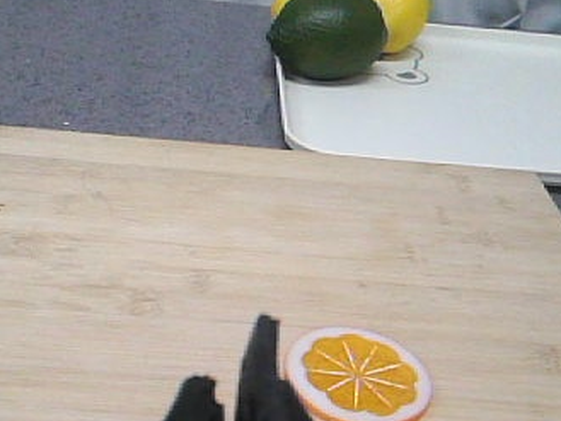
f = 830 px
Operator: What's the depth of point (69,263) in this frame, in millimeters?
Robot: Roughly 377 millimeters from the viewpoint.
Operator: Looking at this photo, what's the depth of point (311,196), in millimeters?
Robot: Roughly 455 millimeters from the viewpoint.
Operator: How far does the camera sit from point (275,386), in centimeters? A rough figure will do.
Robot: The camera is 11 centimeters from point (275,386).
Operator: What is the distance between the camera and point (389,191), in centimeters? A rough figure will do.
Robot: Close to 47 centimeters.
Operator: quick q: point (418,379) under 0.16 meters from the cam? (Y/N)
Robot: N
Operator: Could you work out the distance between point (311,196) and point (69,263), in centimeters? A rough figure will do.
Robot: They're about 14 centimeters apart.
